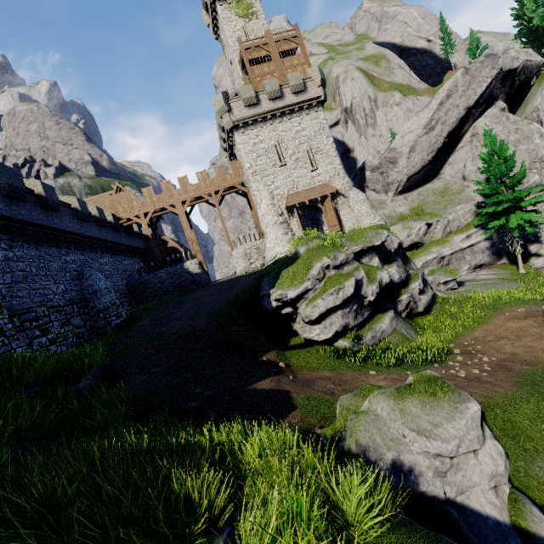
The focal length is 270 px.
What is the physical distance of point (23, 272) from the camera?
50.3 feet

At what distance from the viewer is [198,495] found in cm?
351

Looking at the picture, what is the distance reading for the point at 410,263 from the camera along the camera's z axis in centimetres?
2481

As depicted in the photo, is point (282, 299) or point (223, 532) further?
point (282, 299)

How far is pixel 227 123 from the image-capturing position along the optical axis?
1073 inches

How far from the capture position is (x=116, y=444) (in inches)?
175

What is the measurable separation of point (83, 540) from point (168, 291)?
89.2ft

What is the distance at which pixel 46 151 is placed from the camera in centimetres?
7894

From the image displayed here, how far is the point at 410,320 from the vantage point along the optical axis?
64.3ft

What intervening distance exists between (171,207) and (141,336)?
732 inches

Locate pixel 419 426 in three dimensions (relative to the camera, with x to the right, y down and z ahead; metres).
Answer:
(3.12, 3.26, 5.75)

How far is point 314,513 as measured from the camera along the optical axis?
11.2ft

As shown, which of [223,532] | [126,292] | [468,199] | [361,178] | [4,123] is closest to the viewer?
[223,532]

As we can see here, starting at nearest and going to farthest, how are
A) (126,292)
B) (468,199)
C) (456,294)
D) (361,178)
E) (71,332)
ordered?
(71,332)
(456,294)
(126,292)
(468,199)
(361,178)

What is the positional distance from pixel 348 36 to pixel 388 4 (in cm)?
1036

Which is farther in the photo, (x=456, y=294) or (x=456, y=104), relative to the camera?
(x=456, y=104)

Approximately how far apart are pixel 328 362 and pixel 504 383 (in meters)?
6.74

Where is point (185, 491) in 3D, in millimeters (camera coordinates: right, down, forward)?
(-1053, 2682, 3320)

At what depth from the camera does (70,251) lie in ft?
67.4

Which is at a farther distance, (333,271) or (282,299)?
(333,271)

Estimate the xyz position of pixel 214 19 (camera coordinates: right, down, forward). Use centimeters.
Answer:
(-686, -3024, 3253)

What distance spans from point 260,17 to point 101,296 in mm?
34471

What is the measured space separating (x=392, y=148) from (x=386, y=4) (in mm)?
63462
